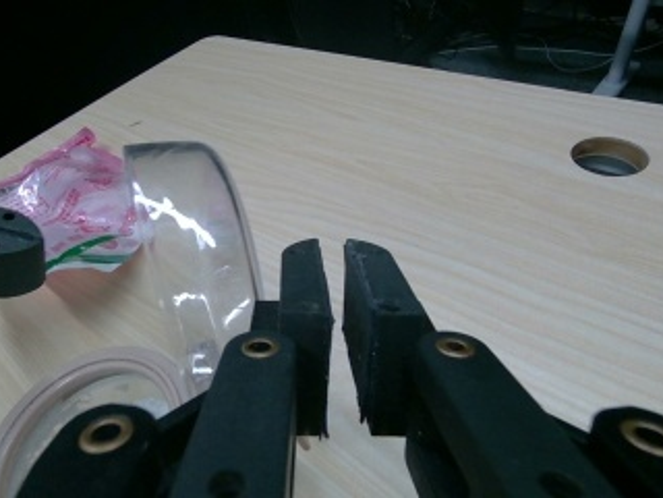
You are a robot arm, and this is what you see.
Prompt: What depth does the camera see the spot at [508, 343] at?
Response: around 0.256 m

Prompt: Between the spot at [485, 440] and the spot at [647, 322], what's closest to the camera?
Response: the spot at [485, 440]

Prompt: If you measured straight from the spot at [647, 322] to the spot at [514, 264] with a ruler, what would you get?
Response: around 0.073 m

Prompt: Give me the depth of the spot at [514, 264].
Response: around 0.293 m

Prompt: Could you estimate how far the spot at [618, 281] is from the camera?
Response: around 0.277 m

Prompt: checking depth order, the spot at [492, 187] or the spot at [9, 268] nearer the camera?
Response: the spot at [9, 268]

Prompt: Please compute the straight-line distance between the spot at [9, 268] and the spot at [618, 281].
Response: around 0.302 m

